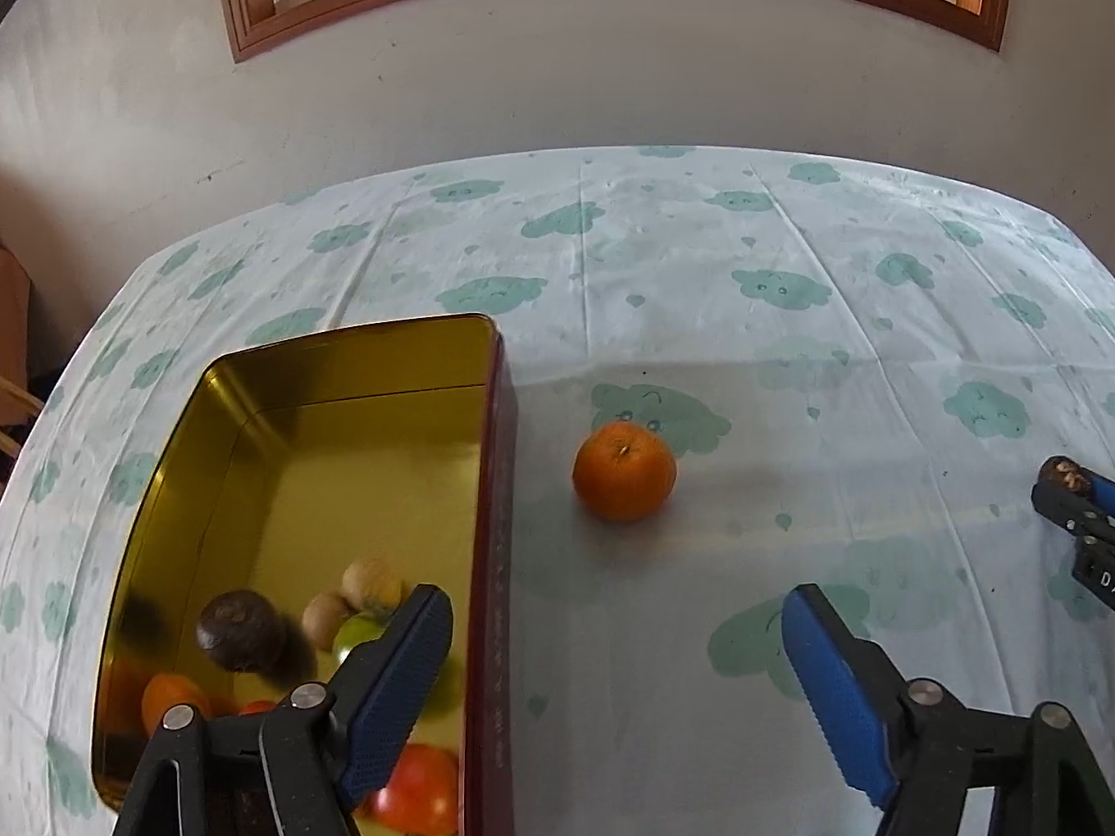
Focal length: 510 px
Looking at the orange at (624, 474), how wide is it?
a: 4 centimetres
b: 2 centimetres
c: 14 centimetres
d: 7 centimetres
a
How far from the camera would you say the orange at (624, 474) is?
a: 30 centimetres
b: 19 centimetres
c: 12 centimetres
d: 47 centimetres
b
